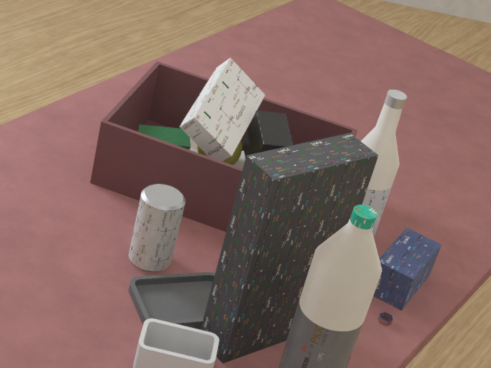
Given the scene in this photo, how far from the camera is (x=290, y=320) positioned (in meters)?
1.602

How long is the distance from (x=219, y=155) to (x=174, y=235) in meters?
0.201

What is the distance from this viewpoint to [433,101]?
94.67 inches

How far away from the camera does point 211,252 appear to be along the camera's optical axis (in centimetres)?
176.8

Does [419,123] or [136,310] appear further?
[419,123]

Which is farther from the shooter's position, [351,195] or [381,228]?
[381,228]

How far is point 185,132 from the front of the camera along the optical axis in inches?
71.09

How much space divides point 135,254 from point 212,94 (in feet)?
1.038

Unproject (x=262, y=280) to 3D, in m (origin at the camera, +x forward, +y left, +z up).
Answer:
(1.500, -0.023, -0.129)

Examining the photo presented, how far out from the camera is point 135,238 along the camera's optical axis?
5.489 ft

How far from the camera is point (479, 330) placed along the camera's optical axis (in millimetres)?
3113

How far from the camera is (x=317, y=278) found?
1.401 m

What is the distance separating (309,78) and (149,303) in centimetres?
88.1

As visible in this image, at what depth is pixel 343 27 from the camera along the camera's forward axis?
2.631m

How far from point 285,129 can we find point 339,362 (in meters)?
0.530

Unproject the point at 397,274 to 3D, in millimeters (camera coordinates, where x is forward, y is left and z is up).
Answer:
(1728, -234, -140)

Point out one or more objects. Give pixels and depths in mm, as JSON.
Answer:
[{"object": "nut", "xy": [385, 319], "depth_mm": 1706}, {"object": "box", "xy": [405, 267], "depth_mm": 1737}]

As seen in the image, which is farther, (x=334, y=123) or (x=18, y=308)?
(x=334, y=123)
